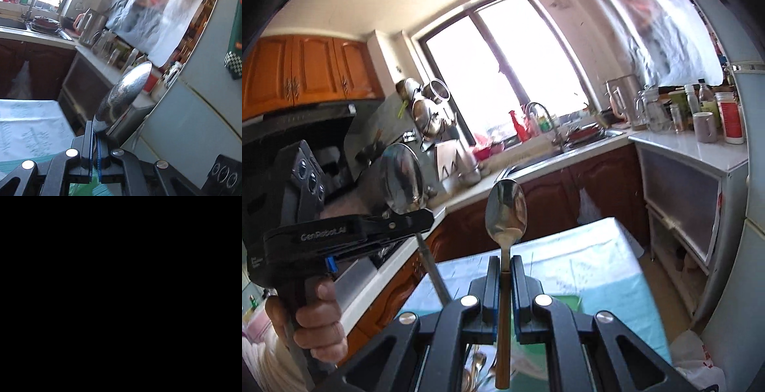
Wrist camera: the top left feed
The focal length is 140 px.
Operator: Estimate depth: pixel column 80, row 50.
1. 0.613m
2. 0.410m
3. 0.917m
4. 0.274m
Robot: 3. 0.917m
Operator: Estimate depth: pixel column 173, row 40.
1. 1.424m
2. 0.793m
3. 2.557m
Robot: 2. 0.793m
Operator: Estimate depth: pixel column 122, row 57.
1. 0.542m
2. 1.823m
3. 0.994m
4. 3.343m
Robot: 3. 0.994m
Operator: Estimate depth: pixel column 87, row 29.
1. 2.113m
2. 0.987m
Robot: 2. 0.987m
